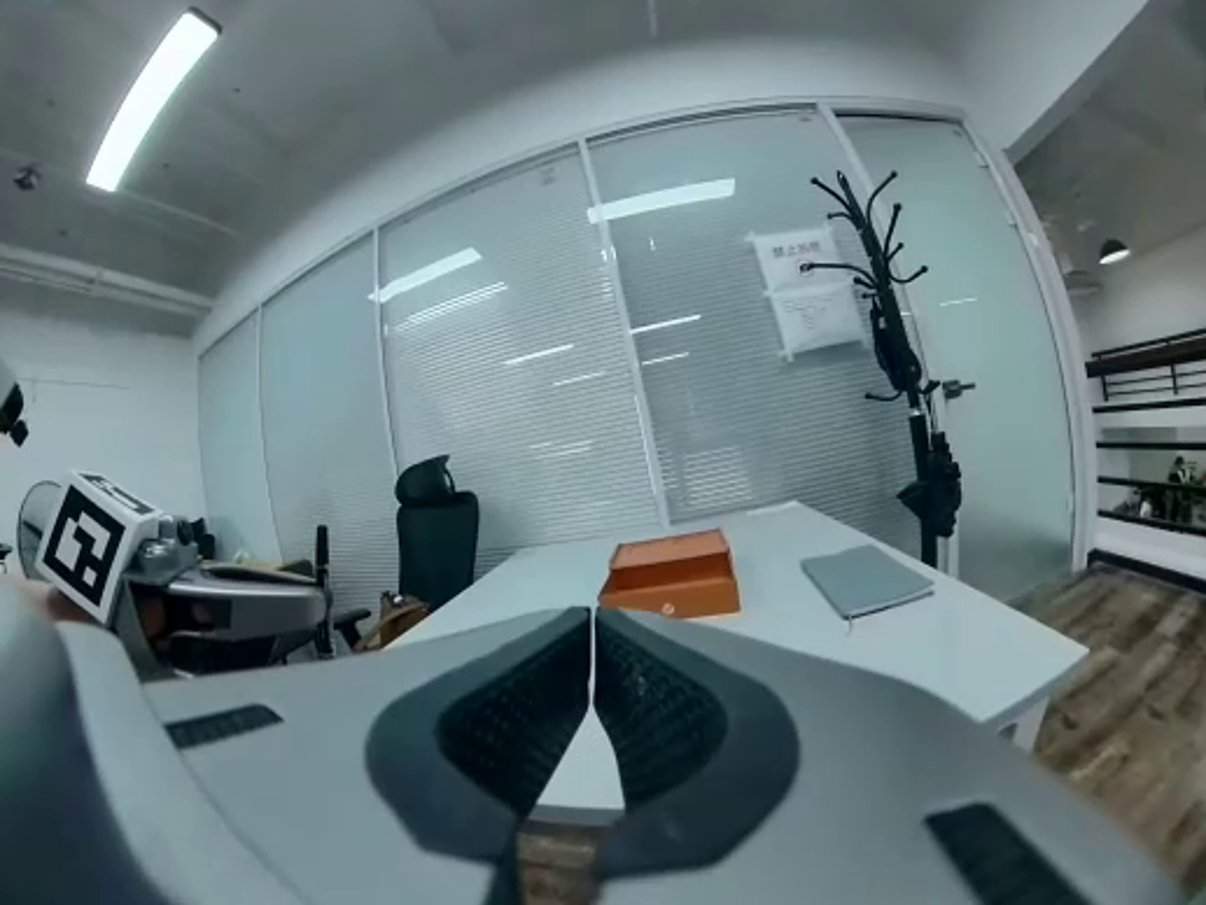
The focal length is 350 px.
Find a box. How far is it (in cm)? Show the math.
Location: (672, 574)
Edges: (606, 583), (734, 571)
Size in pixels = √((734 − 606)² + (583 − 571)²) = 129 px
Physical size ≈ 25.8 cm
Distance from the camera = focal length × physical size / size in pixels = 350 × 25.8 / 129 = 70.0 cm
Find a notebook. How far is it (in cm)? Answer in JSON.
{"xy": [866, 579], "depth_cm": 46.1}
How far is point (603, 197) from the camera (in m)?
1.294
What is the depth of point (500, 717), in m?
0.065
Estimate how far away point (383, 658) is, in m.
0.068
